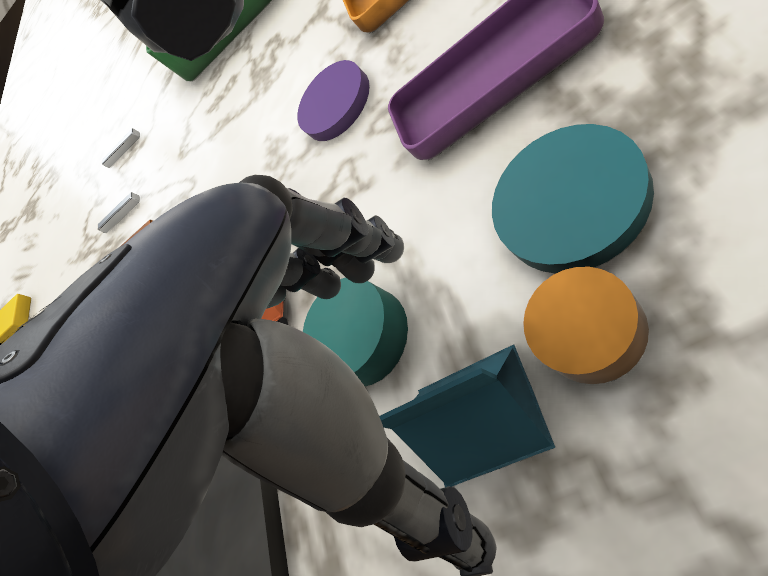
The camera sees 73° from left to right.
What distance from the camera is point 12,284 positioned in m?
0.66

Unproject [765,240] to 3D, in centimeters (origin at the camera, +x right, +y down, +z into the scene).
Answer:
(14.2, -1.8, 19.4)

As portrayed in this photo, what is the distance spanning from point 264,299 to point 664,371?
0.530 ft

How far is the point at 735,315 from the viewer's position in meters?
0.19

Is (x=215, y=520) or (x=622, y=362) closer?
(x=622, y=362)

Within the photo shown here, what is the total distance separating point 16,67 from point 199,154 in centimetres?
91.6

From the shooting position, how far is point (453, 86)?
31.4cm

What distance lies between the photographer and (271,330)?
102mm

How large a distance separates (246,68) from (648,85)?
36.4 centimetres

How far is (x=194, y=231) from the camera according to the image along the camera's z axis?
108 millimetres

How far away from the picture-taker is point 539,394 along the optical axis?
225 mm

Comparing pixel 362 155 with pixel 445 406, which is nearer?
pixel 445 406

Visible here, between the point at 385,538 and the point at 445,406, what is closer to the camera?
the point at 445,406

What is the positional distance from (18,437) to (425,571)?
0.20 meters

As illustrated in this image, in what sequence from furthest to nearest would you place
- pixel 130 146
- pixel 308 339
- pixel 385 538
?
pixel 130 146, pixel 385 538, pixel 308 339

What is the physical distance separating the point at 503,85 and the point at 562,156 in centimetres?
5.8

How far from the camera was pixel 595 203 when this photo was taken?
0.740 ft

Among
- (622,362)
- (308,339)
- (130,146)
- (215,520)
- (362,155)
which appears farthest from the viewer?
(130,146)

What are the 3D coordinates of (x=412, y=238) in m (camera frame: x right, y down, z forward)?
(0.016, -0.028, 0.296)

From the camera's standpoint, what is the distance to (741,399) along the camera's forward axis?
183 mm

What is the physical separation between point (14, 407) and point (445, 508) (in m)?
0.10

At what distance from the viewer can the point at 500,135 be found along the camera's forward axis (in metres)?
0.28

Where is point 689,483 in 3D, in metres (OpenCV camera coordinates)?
(0.107, 0.069, 0.184)
